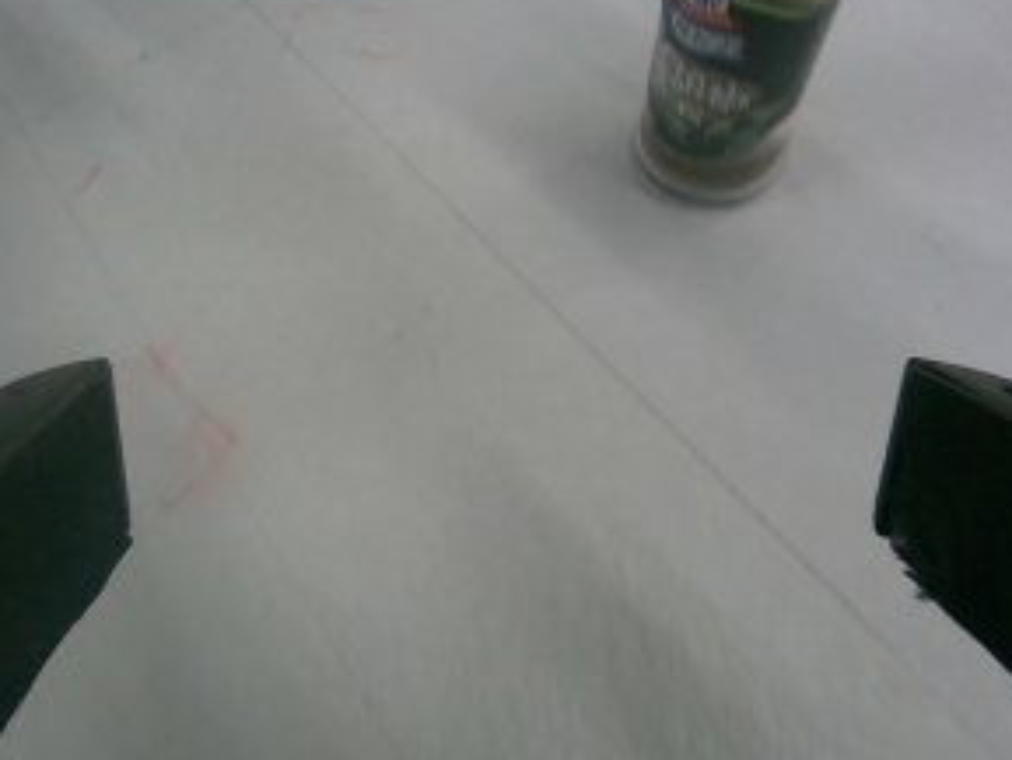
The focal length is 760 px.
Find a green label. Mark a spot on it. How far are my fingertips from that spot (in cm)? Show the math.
Where the fingertips would meet: pixel (489, 383), depth ≈ 11.2 cm
Green label: pixel (737, 43), depth ≈ 16.3 cm
Forward = object depth - fingertip depth = 16.3 - 11.2 = 5.1 cm
Right of the fingertips ≈ 5.7 cm
Down from the fingertips ≈ -7.0 cm
Total distance = √(forward² + right² + down²) = √(5.1² + 5.7² + (-7.0)²) = 10.4 cm
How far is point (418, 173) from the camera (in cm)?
23.0
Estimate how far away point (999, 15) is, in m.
0.23
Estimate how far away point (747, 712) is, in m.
0.15
